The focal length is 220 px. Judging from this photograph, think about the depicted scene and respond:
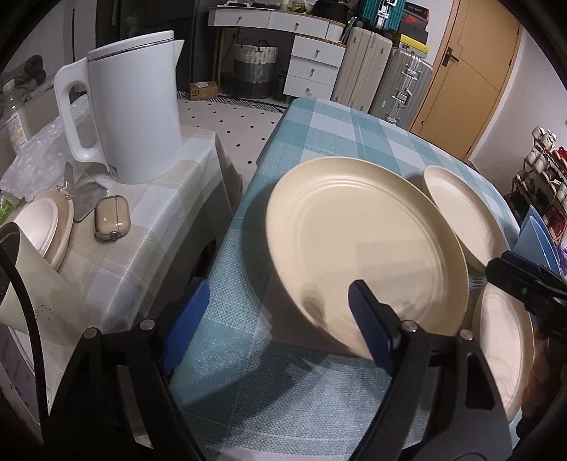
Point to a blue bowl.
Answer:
(535, 237)

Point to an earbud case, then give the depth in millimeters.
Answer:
[112, 221], 248 millimeters

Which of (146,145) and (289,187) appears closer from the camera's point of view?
(289,187)

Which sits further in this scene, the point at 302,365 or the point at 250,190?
the point at 250,190

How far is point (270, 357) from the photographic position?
0.433 ft

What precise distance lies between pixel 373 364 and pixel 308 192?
0.175 meters

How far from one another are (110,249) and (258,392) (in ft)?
0.931

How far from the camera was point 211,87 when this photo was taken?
1606 mm

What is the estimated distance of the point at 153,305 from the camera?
31.7cm

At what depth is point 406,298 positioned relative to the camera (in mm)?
174

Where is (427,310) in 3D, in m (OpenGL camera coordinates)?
(0.151, -0.088, -0.166)

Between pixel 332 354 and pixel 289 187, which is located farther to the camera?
pixel 289 187

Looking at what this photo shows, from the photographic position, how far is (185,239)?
42.0 cm

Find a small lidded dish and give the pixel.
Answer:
(43, 227)

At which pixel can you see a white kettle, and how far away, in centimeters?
(138, 106), 25.1 centimeters

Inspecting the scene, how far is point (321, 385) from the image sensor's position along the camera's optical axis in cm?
12.2

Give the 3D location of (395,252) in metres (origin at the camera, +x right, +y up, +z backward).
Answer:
(0.125, -0.032, -0.205)

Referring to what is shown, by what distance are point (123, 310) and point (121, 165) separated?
0.817 ft

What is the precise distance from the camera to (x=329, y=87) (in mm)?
1567

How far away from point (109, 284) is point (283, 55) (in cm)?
210.5

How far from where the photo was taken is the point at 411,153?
0.407m
